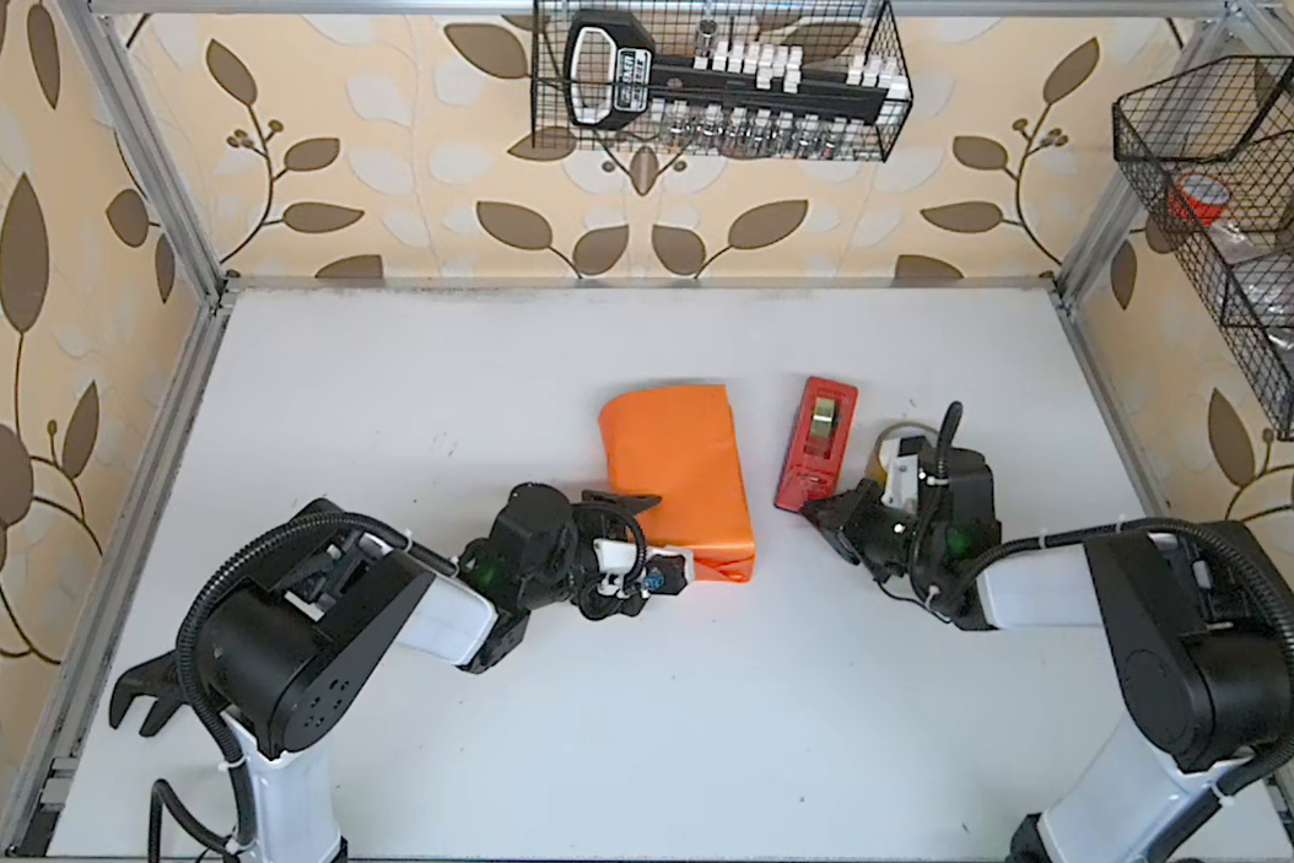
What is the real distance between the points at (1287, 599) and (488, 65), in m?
0.857
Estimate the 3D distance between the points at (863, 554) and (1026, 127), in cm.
56.5
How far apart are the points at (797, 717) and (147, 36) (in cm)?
100.2
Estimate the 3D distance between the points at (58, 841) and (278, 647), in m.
0.498
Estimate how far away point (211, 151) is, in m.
1.108
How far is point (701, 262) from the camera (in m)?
1.239
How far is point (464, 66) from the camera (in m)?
1.010
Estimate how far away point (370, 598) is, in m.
0.522
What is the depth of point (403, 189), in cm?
114.1
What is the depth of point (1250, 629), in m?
0.504
